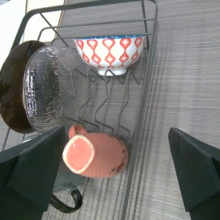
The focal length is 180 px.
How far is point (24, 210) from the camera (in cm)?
8.7
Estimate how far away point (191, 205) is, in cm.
10.1
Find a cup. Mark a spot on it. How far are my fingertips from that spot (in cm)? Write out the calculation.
Where the fingertips would meet: at (116, 131), depth ≈ 14.9 cm
Cup: at (98, 156), depth ≈ 21.8 cm
Ahead = object depth - fingertip depth = 21.8 - 14.9 = 6.9 cm
Right of the fingertips ≈ -2.2 cm
Down from the fingertips ≈ 3.8 cm
Total distance = √(ahead² + right² + down²) = √(6.9² + (-2.2)² + 3.8²) = 8.2 cm
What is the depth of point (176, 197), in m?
0.268
